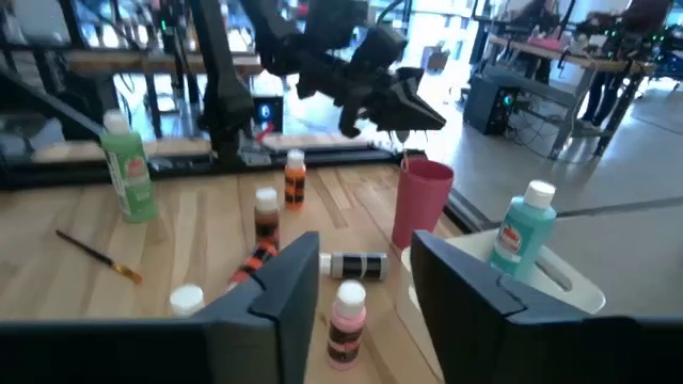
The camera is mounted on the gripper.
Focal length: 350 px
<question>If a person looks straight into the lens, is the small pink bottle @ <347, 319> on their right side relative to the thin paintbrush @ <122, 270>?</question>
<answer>No.</answer>
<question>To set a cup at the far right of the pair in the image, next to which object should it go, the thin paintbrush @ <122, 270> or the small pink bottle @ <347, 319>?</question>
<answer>The small pink bottle.</answer>
